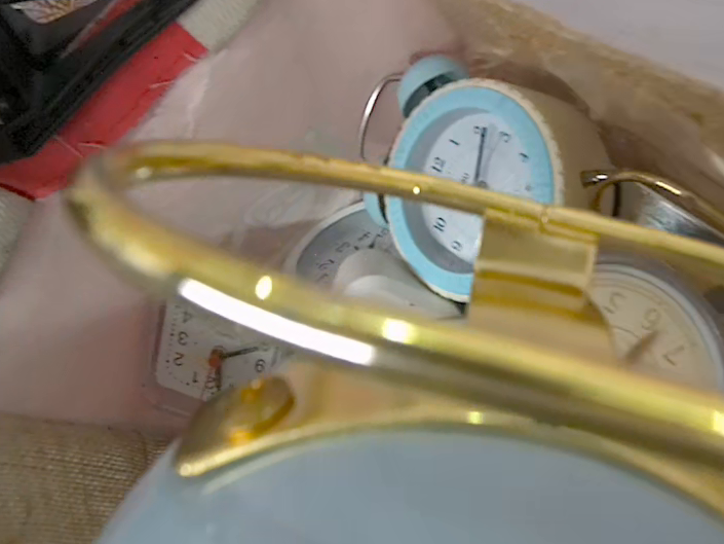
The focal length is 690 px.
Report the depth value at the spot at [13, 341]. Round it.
28 cm

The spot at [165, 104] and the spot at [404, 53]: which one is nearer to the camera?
the spot at [165, 104]

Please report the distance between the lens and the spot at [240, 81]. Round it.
27 cm

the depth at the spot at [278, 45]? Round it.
27 cm

